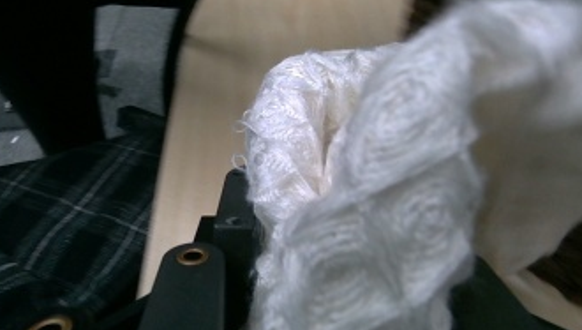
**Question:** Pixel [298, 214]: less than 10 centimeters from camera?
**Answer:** yes

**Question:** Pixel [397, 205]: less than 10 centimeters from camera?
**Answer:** yes

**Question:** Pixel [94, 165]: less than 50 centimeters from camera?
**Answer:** yes

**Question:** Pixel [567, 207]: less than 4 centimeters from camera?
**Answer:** no

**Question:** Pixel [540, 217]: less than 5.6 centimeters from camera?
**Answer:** no

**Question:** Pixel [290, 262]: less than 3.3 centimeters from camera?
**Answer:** no

